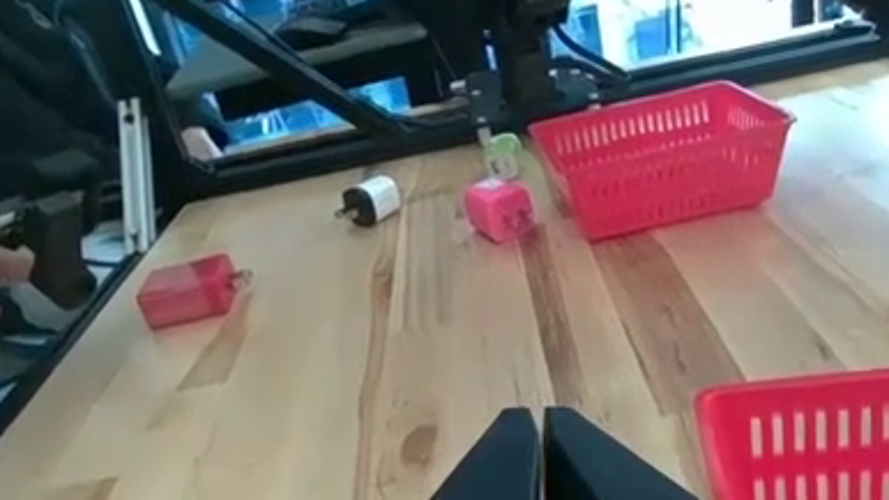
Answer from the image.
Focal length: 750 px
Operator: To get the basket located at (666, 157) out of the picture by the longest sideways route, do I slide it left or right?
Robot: Left
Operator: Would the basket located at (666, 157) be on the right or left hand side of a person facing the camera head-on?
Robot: Left
